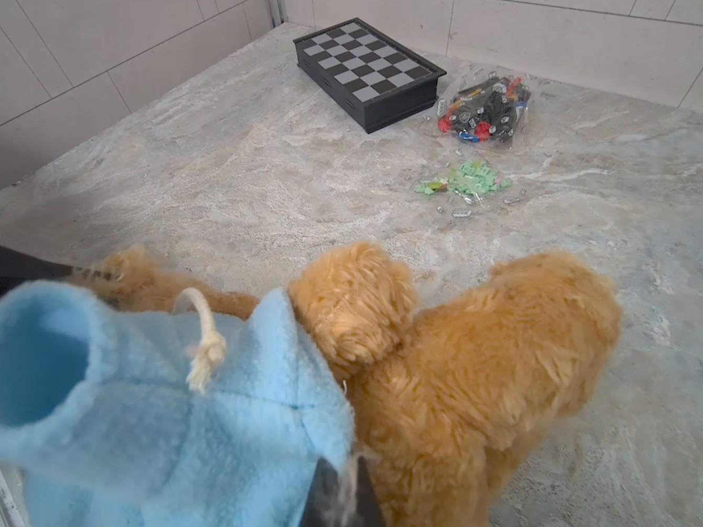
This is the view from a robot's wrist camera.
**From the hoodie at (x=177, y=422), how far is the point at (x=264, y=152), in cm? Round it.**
Just about 44 centimetres.

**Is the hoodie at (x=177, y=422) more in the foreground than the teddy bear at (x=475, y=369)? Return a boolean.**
True

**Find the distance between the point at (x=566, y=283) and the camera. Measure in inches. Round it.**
I'd estimate 6 inches.

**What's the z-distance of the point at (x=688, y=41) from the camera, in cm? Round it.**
The camera is 45 centimetres from the point at (x=688, y=41).

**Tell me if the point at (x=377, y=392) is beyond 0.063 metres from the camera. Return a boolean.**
True

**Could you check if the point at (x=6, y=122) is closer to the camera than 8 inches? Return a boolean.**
False

